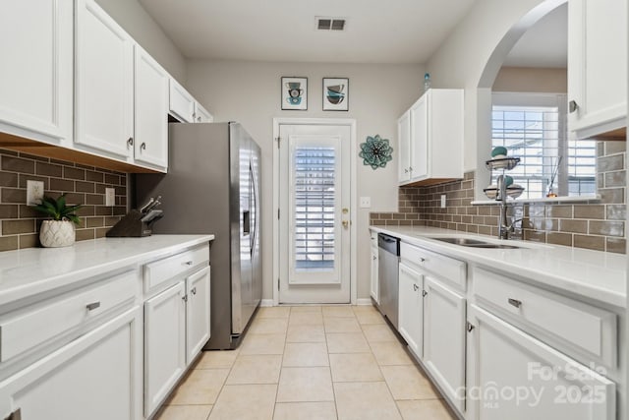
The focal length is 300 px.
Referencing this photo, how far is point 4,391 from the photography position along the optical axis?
70cm

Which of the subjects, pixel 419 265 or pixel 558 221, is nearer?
pixel 558 221

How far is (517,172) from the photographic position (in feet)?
10.2

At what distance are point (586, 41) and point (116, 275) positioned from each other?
194cm

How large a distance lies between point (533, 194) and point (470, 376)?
255 cm

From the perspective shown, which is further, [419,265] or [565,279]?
[419,265]

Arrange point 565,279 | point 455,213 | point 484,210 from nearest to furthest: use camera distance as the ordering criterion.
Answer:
point 565,279 < point 484,210 < point 455,213

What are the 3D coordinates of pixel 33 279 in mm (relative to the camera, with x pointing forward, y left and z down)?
(801, 758, 188)

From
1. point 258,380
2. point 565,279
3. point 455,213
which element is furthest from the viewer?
point 455,213

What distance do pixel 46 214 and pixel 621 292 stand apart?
2.23 metres

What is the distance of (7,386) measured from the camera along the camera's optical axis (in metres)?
0.71

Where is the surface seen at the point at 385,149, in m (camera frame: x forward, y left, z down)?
(3.27, -0.79, -0.67)

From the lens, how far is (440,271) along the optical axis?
1.59 m

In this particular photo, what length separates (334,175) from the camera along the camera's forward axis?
10.6 ft

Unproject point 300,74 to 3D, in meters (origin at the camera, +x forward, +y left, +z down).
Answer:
(3.24, 0.16, -1.48)

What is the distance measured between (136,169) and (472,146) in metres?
2.47

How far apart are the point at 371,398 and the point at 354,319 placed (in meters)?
1.19

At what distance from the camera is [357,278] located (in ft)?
10.8

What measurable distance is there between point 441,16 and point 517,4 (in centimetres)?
73

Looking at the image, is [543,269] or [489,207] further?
[489,207]

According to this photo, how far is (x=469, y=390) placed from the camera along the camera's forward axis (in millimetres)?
1294

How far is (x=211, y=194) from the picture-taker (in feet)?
7.14

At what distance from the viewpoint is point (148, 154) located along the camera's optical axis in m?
1.88
